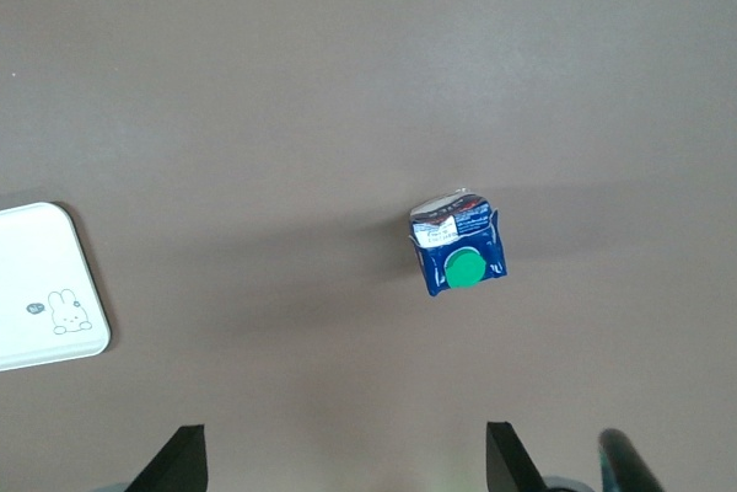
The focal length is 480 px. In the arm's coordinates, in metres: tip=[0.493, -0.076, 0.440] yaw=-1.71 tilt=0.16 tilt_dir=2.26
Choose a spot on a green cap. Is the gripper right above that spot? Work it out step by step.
Green cap: pixel (466, 267)
Where the gripper would land: (404, 222)
Gap right in the image ≈ 0.059 m
Gap up in the image ≈ -0.003 m
Image right, in the arm's axes = (cos(yaw), sin(yaw)) = (cos(-1.71), sin(-1.71)) = (-0.139, -0.990)
Image up, in the arm's axes = (-sin(yaw), cos(yaw)) = (0.990, -0.139)
Move = gap right × image right + gap up × image up = 0.059 × (-0.139, -0.990) + (-0.003) × (0.990, -0.139) = (-0.011, -0.058) m
Target = tip + move = (0.493, -0.076) + (-0.011, -0.058) = (0.482, -0.134) m
Length of the move = √((-0.011)² + (-0.058)²) = 0.059 m
Lined up (within 0.02 m)? 0.059 ≥ 0.02, so no
